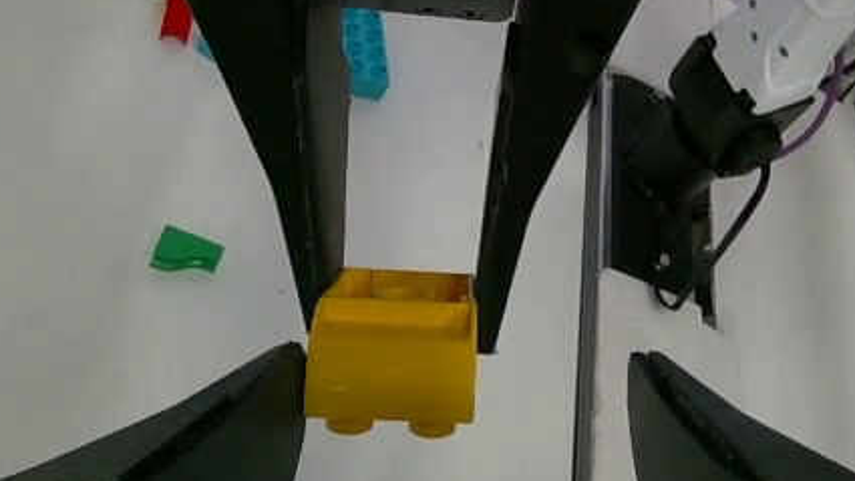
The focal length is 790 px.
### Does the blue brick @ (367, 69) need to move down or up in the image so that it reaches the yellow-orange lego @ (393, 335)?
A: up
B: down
B

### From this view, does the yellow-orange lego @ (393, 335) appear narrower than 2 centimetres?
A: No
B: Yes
A

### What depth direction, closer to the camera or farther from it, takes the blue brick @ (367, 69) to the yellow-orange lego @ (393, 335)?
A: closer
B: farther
A

